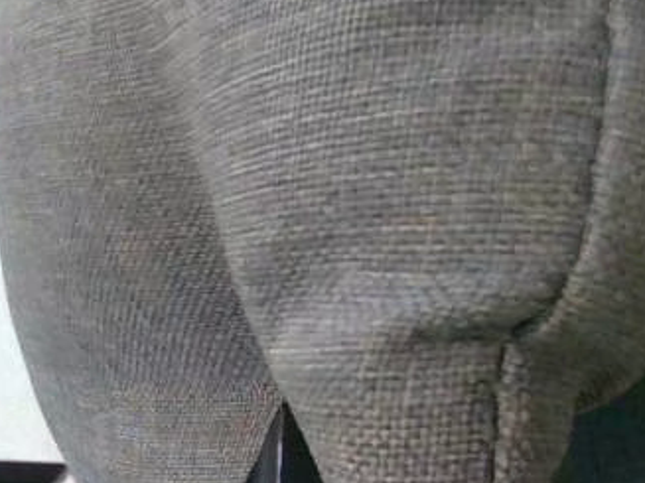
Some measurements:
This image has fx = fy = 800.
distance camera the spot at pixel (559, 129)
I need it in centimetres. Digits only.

6.3

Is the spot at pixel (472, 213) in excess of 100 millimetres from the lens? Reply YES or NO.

NO

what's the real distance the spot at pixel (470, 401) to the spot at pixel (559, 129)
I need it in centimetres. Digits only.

2.2

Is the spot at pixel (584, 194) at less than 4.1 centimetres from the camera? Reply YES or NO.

NO

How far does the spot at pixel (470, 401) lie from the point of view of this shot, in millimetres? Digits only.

61

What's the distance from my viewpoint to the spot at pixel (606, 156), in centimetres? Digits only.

6.2

